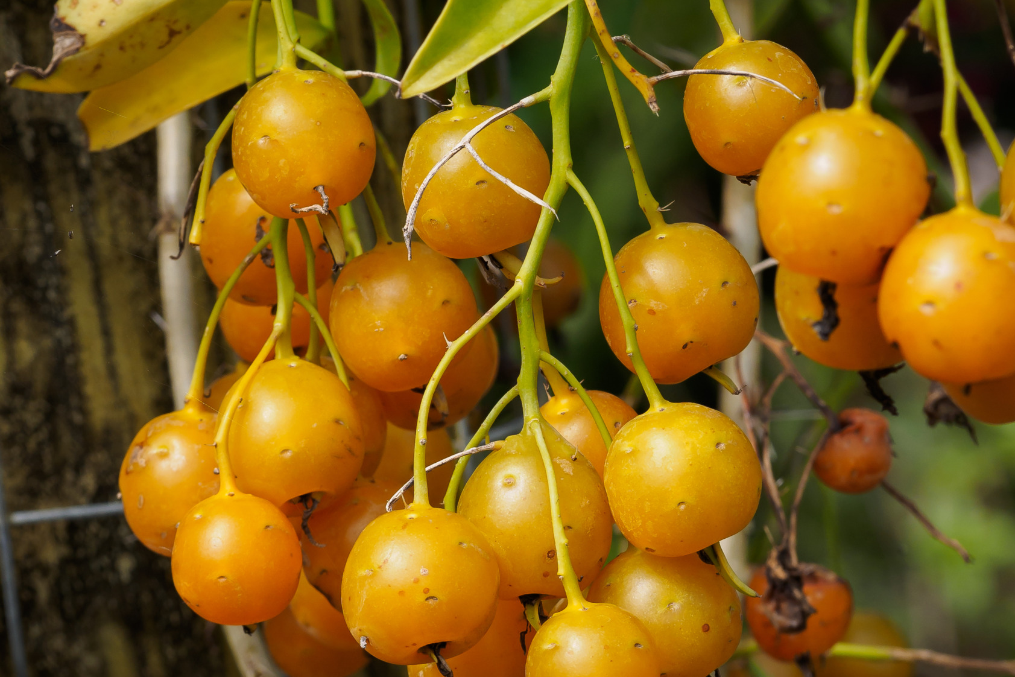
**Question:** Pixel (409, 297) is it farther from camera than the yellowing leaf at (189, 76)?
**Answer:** No

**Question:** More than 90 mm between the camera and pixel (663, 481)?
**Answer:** Yes

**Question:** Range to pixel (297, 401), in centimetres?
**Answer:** 23.6

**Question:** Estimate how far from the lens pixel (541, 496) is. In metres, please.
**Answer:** 0.221

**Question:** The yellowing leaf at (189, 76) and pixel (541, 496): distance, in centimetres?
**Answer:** 8.4

